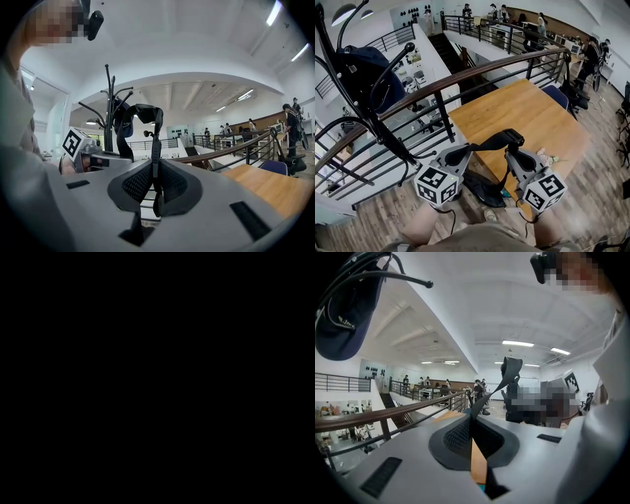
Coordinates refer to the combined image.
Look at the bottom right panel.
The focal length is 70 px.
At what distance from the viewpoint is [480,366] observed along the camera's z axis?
535.3cm

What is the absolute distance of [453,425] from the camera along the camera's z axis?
6.9 cm

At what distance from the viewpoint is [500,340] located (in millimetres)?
3122

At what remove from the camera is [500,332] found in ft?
8.471

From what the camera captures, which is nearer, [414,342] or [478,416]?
[478,416]

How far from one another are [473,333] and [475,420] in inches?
132.34

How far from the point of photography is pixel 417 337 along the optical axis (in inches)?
107.53

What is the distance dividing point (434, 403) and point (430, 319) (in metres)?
1.159

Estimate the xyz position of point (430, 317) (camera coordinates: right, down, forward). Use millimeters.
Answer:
(-523, -790, 728)

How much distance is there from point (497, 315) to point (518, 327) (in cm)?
96.3

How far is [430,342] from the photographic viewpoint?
322.1 cm

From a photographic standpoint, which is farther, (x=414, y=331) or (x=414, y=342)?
(x=414, y=342)

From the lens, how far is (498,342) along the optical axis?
319.4 centimetres

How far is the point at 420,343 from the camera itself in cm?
317.5

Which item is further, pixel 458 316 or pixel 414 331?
pixel 414 331

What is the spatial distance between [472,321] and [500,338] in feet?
4.750

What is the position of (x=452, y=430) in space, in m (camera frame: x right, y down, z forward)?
(-0.018, 0.053, 0.064)

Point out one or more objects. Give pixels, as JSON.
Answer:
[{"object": "strap", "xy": [500, 385]}]
